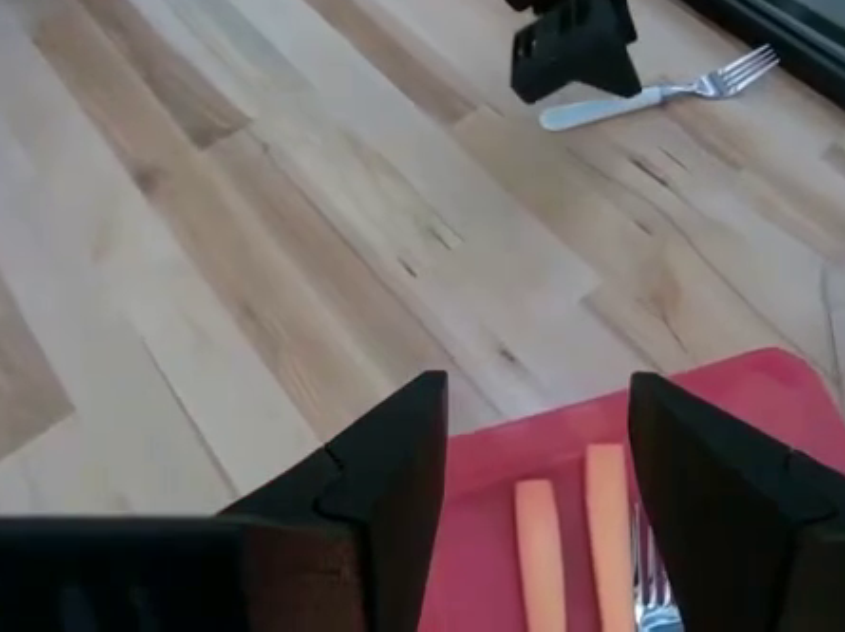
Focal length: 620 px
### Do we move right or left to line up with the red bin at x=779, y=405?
Right.

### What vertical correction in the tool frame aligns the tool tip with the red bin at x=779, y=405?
Down by 8.0 centimetres.

